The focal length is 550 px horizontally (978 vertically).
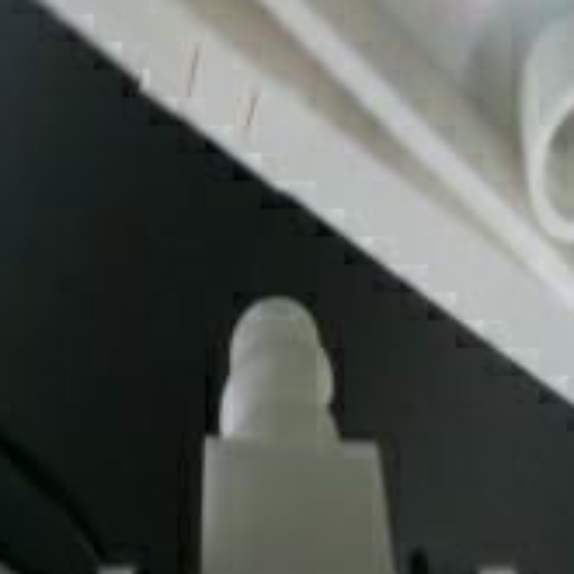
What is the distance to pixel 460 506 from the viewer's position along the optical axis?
278 millimetres

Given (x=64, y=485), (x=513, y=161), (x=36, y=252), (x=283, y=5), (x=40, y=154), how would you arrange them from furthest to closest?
1. (x=64, y=485)
2. (x=36, y=252)
3. (x=40, y=154)
4. (x=513, y=161)
5. (x=283, y=5)

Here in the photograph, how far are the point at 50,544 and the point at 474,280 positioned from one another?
0.954ft

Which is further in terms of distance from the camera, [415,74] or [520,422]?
[520,422]

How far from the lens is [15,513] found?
1.133 feet

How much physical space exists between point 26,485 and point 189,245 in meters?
0.17

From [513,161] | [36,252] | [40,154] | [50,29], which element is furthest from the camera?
[36,252]

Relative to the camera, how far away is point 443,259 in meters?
0.19

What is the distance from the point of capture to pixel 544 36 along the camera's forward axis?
176 mm

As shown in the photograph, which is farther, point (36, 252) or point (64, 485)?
point (64, 485)

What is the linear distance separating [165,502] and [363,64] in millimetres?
208

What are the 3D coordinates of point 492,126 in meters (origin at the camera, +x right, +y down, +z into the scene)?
(0.069, -0.030, 0.188)

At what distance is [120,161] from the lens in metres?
0.23

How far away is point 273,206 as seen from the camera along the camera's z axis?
0.23 metres

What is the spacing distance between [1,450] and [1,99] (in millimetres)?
147

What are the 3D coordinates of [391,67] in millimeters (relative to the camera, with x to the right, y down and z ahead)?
(32, -38, 170)

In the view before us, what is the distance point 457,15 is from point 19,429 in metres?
0.26

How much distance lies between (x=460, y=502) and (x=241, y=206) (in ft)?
0.46

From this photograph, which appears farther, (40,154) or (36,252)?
(36,252)

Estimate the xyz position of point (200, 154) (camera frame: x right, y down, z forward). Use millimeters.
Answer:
(-35, -30, 220)

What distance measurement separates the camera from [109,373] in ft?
0.92

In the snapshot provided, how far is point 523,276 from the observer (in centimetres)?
18.6

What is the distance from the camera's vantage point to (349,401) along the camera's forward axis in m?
0.26
